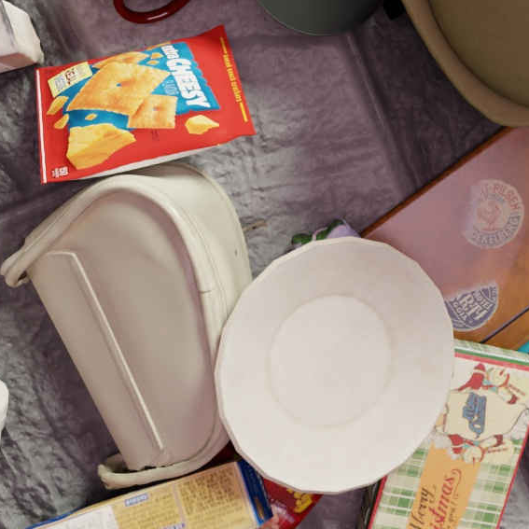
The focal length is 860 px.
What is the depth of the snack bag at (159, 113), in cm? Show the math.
Edge pixels: (38, 135), (242, 86)
Actual size ≈ 15.0 cm
Apparent size = √((242 − 38)² + (135 − 86)²) = 210 px
Depth = focal length × actual size / apparent size = 860 × 15.0 / 210 = 61.4 cm
